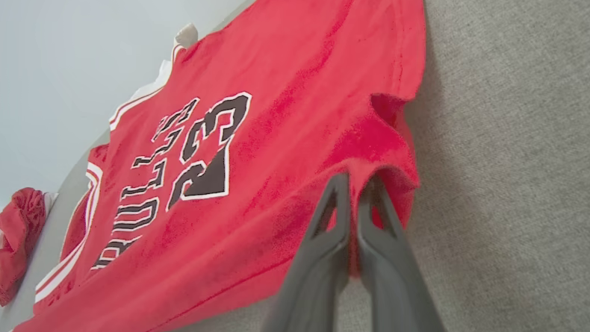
Of pixel <114, 250> and pixel <56, 130>, the one with the larger depth is pixel <56, 130>.
The scene depth at pixel <171, 151> is 353 mm.
Looking through the camera, pixel <223, 262> is about 216 mm away.
The z-distance from the camera to pixel <160, 113> is 422 mm.
For pixel <91, 300> versus pixel <432, 181>, the deeper object is pixel <91, 300>.
